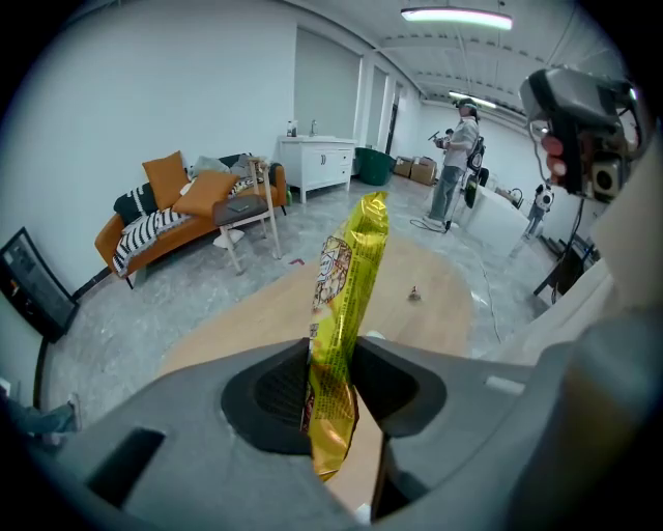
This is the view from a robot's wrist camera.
Prompt: How far is pixel [345, 278] to pixel [390, 187] (millimetres)? Roughly is fine.
Response: Approx. 3403 millimeters

Prompt: I need the actual distance from pixel [367, 286] to pixel [424, 222], not the on-screen one. I need it in millimetres. Roughly is fine.
Response: Approx. 2154 millimeters

Prompt: Which is further into the scene, pixel [345, 278] or pixel [259, 357]?
Response: Pixel [345, 278]

Prompt: How far away does pixel [263, 312] sit from the point where this was shot (millimetres)? Roughly is fine.
Response: Approx. 358 millimeters

Prompt: Nearer to camera: pixel [383, 122], or pixel [424, 222]?
Response: Pixel [424, 222]

Prompt: distance camera pixel [390, 187]
I need it in millimetres. Roughly is fine.
Response: Approx. 2917 millimeters

